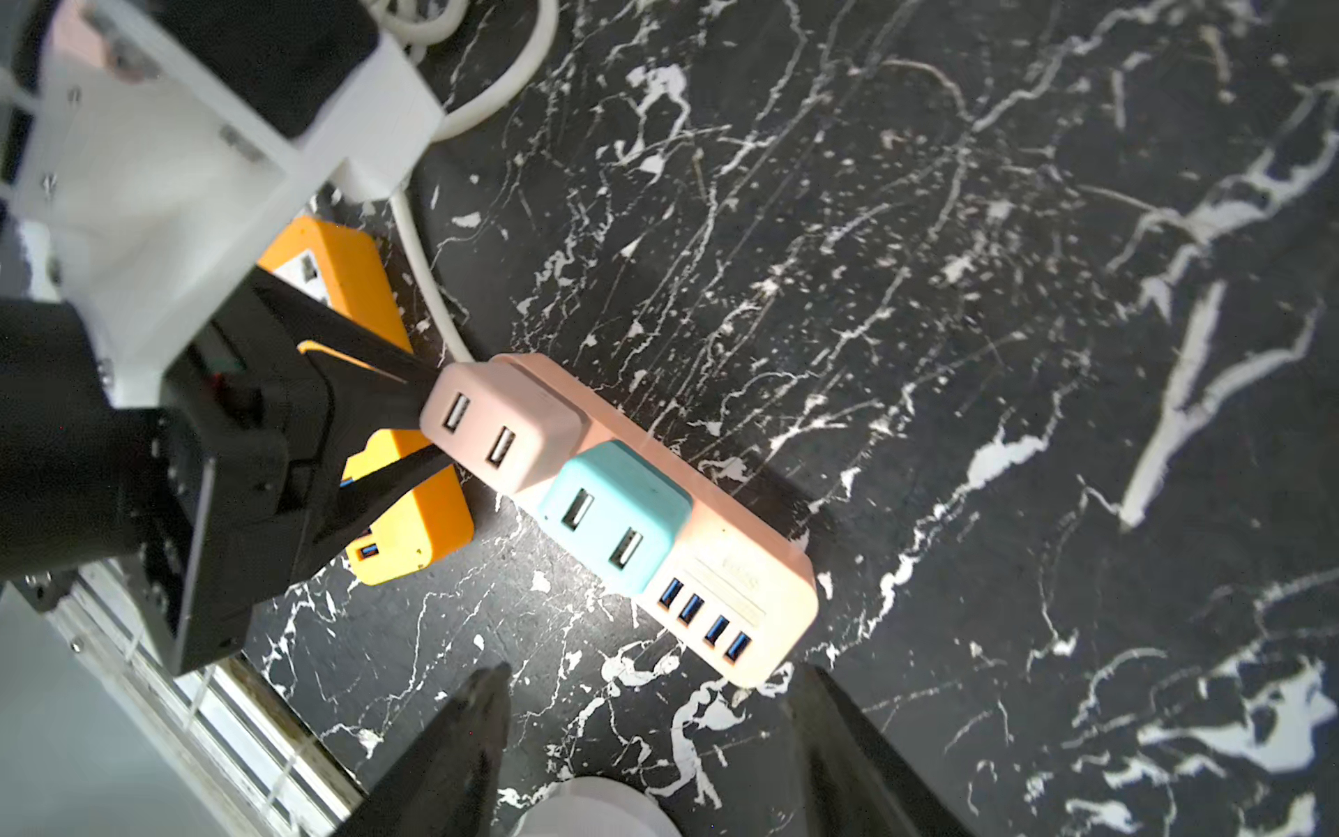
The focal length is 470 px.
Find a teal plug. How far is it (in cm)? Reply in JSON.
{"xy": [616, 513], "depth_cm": 14.7}
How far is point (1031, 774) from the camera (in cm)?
19.1
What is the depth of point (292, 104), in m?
0.090
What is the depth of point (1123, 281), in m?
0.166
